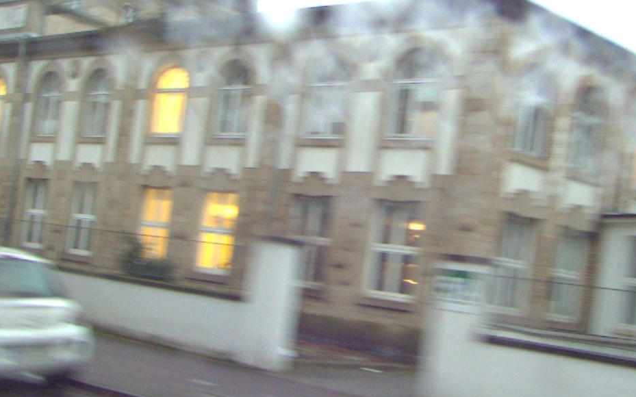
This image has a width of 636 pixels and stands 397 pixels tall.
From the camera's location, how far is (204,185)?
19212mm

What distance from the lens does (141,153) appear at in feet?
68.1

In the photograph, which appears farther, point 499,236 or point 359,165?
point 359,165

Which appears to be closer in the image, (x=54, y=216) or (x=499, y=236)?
(x=499, y=236)

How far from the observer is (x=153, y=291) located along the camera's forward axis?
11298 millimetres

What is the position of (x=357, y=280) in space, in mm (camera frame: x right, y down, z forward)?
(947, 1907, 16194)

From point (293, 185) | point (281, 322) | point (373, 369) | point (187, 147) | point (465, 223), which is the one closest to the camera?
point (281, 322)

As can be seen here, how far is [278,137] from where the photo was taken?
18041 millimetres

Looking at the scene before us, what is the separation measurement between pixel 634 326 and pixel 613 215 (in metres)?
2.68

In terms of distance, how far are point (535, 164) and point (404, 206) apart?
3193mm

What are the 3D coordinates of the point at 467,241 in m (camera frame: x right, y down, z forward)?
(3.30, 0.92, 14.83)

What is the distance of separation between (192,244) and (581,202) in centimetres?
1043

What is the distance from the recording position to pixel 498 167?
15230 millimetres

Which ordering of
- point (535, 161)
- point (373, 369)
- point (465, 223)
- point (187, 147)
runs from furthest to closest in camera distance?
1. point (187, 147)
2. point (535, 161)
3. point (465, 223)
4. point (373, 369)

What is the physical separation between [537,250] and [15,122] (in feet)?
59.1

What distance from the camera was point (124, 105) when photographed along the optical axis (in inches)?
838

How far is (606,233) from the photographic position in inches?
675

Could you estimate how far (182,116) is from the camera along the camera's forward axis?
2008cm

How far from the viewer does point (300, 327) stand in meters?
13.2

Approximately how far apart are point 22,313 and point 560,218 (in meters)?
13.1

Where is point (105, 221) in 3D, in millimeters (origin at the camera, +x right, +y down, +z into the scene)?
(-6533, 708, 21052)

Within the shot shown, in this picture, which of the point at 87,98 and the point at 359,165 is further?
the point at 87,98

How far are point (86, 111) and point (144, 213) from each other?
4316mm
